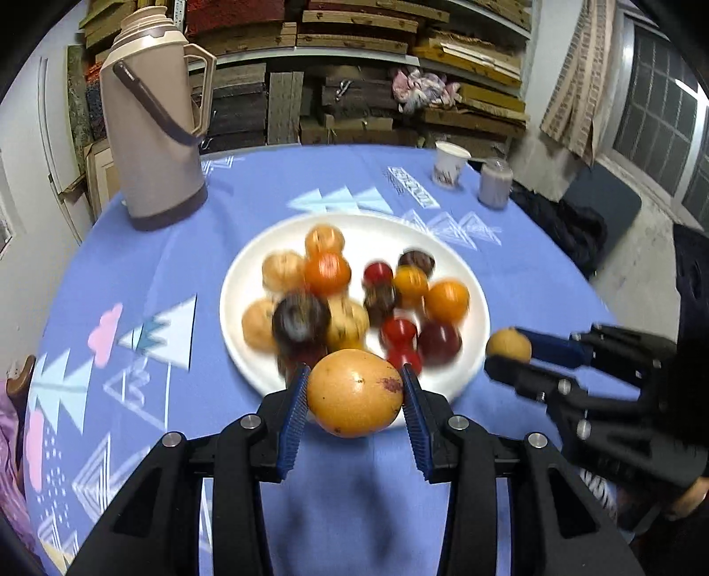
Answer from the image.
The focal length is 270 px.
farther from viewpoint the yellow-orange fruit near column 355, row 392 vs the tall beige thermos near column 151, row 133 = tall beige thermos
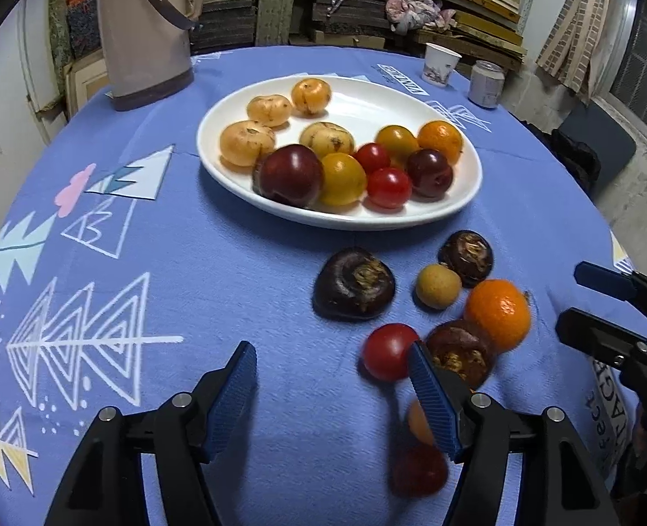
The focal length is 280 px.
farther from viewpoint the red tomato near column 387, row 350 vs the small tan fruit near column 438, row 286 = small tan fruit
